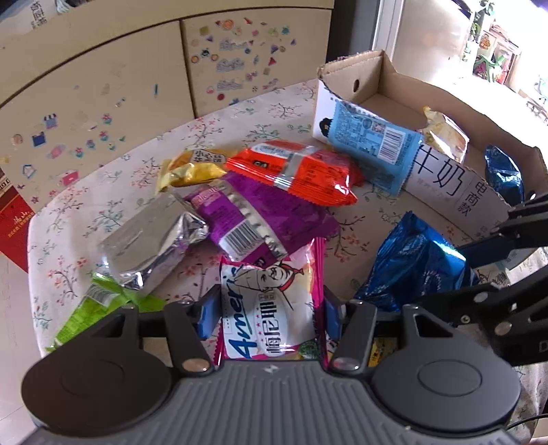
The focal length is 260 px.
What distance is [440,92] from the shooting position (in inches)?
10.91

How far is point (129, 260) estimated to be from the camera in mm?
159

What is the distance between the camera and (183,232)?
173mm

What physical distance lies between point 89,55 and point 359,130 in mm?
288

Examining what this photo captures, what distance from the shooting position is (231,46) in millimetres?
272

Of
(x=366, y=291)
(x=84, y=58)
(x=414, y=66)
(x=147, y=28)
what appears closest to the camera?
(x=366, y=291)

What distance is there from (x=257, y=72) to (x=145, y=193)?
0.797 ft

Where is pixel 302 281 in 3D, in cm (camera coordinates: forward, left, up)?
(12.2, -1.5, -2.5)

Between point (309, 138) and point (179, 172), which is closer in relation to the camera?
point (179, 172)

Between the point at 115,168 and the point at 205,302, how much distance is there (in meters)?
0.25

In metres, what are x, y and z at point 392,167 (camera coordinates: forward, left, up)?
(0.213, -0.112, 0.058)

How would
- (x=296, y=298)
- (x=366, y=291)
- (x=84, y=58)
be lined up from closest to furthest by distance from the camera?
(x=296, y=298)
(x=366, y=291)
(x=84, y=58)

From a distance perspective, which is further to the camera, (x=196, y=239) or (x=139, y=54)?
(x=139, y=54)

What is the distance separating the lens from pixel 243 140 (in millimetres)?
288

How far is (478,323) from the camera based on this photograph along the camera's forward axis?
0.08 m

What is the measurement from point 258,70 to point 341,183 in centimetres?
27.0

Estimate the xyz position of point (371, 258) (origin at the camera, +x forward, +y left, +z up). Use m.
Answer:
(0.192, -0.080, -0.023)

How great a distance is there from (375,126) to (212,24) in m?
0.23

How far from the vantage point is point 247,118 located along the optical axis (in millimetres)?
320

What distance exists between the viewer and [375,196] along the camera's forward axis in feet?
0.76

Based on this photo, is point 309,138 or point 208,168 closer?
point 208,168

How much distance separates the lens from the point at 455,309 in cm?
9.4

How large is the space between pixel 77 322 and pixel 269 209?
0.553ft
